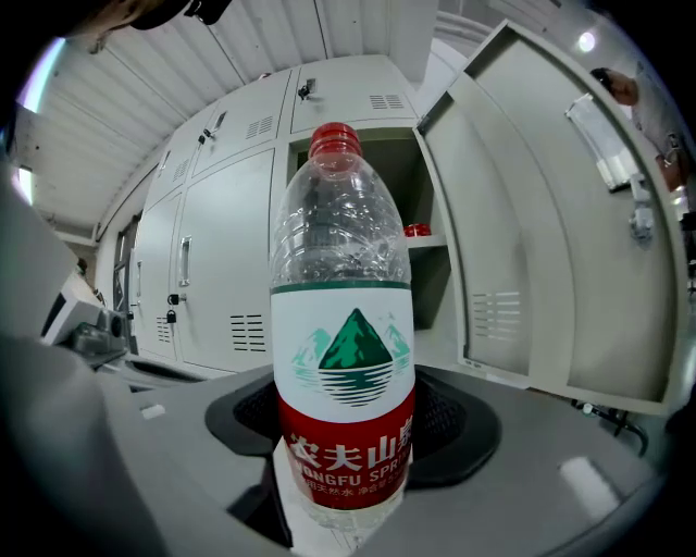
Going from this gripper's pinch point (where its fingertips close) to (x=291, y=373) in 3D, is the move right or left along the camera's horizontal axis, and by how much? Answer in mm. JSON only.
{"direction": "left", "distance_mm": 18}

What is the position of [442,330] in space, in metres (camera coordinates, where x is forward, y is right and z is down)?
(0.349, 0.220, 0.121)

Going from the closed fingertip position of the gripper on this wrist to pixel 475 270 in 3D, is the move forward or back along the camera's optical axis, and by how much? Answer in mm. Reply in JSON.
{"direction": "forward", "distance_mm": 78}

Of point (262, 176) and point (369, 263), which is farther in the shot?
point (262, 176)

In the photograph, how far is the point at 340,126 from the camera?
8.7 cm

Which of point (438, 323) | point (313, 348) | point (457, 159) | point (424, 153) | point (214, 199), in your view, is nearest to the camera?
point (313, 348)

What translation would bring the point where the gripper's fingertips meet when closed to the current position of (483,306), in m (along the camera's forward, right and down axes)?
(0.067, 0.177, -0.019)

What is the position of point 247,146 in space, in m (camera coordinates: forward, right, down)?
(0.263, -0.217, -0.285)

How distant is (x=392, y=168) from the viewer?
1.184ft

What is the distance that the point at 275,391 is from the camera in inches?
2.88

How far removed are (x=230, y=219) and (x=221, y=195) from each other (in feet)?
0.231

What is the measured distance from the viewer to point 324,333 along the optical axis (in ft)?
0.204

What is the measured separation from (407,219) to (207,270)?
0.567 meters

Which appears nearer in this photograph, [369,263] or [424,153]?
[369,263]

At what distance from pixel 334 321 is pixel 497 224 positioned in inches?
8.28

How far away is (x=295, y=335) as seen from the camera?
65 mm

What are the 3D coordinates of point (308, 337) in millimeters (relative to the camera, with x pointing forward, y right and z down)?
(63, -16, 24)

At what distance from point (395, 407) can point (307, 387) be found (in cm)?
4.1

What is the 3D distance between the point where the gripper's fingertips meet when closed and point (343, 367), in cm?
5.0

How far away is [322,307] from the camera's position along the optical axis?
0.064 m

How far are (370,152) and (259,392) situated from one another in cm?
40.9

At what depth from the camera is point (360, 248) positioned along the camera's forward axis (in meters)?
0.071

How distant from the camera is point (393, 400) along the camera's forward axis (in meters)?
0.063

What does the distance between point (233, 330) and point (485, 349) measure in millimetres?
370

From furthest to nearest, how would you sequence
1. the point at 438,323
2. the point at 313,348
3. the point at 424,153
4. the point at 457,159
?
the point at 438,323, the point at 424,153, the point at 457,159, the point at 313,348

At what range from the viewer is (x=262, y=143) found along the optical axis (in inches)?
10.24

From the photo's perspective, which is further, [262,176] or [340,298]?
[262,176]
